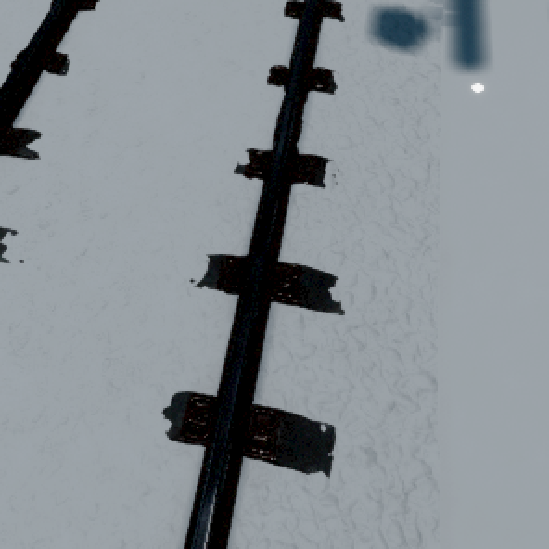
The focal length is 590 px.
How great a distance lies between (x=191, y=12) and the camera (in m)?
4.71

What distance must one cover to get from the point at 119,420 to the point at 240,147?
6.15 ft

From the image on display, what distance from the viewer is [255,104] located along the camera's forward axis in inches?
161

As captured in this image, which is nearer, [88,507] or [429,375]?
[88,507]

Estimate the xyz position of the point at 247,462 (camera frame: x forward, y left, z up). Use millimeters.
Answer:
(2882, 146, -842)

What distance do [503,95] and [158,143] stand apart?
245 centimetres

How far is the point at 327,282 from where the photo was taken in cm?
339

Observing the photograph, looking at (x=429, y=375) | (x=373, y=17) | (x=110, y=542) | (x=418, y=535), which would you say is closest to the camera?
(x=110, y=542)

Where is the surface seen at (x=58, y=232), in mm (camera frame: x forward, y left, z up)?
(3573, 1363, 267)

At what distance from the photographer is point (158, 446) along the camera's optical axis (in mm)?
2889

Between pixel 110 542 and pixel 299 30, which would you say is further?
pixel 299 30

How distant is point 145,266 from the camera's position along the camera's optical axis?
3433 mm

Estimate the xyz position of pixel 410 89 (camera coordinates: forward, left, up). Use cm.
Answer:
(428, -95, 134)

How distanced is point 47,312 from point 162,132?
1.49 meters

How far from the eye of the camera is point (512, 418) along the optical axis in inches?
125

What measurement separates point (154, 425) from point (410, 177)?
7.16ft

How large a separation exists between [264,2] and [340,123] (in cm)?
149

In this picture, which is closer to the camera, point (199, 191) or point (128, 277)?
point (128, 277)

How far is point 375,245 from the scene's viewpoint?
356cm

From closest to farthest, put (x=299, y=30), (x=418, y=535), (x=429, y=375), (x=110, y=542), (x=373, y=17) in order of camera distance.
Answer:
(x=110, y=542)
(x=418, y=535)
(x=429, y=375)
(x=299, y=30)
(x=373, y=17)

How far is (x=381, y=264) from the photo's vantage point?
3.51 meters

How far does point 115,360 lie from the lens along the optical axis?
3.13 m

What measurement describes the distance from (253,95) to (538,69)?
2.09 m
